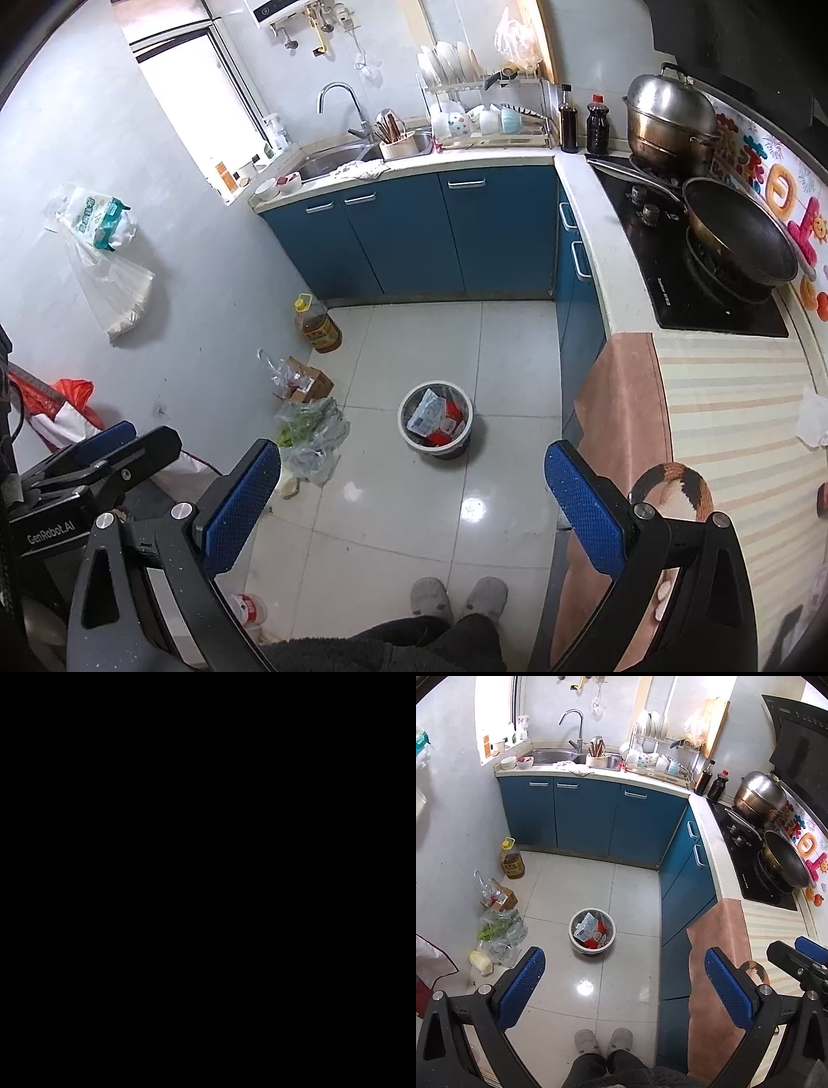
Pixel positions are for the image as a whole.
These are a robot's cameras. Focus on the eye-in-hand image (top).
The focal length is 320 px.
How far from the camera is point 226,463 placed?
1077 millimetres

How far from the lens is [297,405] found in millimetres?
1311

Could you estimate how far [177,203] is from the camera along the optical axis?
828 mm

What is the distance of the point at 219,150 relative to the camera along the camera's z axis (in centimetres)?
104.0

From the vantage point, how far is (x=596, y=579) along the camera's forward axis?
34.8 cm

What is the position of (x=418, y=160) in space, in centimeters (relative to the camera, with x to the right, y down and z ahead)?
(2.8, -69.2, 99.7)

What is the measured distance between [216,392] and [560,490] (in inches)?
49.23

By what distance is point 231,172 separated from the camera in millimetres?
1115

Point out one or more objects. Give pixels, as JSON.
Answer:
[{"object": "crumpled white tissue", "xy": [813, 417]}, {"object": "wok", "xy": [740, 235]}, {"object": "steel pot", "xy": [668, 119]}, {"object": "striped counter cloth", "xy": [735, 414]}]

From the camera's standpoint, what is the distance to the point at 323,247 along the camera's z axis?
138.8 cm

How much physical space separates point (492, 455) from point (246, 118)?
2006mm

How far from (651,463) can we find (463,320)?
4.023 feet

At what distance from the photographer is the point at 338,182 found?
106.7 centimetres

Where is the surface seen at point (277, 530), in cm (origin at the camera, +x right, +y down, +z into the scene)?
(-58.5, 77.9, 117.5)

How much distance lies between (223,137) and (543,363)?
1799 millimetres

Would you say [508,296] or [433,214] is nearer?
[433,214]

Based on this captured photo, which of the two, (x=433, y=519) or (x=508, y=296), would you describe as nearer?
(x=433, y=519)

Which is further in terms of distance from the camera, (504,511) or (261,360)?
(261,360)
